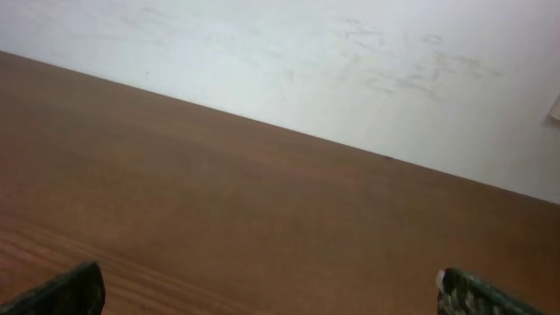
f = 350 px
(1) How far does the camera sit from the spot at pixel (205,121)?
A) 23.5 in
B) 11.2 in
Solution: A
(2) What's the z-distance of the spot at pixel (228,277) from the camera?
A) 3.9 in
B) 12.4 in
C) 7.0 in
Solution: B
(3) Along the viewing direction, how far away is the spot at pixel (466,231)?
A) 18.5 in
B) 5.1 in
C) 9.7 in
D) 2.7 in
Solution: A
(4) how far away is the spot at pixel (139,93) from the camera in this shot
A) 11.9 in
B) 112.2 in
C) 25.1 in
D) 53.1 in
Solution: C
